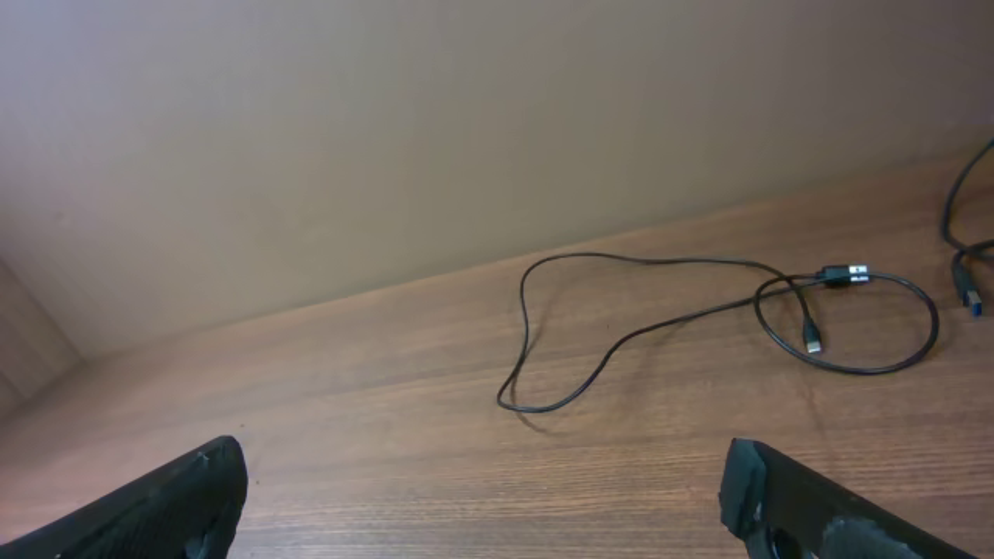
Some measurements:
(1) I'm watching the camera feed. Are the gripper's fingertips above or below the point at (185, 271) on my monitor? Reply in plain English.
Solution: The gripper's fingertips appear below the point at (185, 271) in the picture.
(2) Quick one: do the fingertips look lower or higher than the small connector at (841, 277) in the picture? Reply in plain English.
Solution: In the picture, the fingertips appear lower than the small connector at (841, 277).
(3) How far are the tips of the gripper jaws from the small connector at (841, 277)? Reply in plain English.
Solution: Around 400 mm, I'd say.
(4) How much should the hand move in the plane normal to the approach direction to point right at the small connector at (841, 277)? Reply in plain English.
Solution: It's 269 mm to the right and 89 mm down in the gripper's frame.
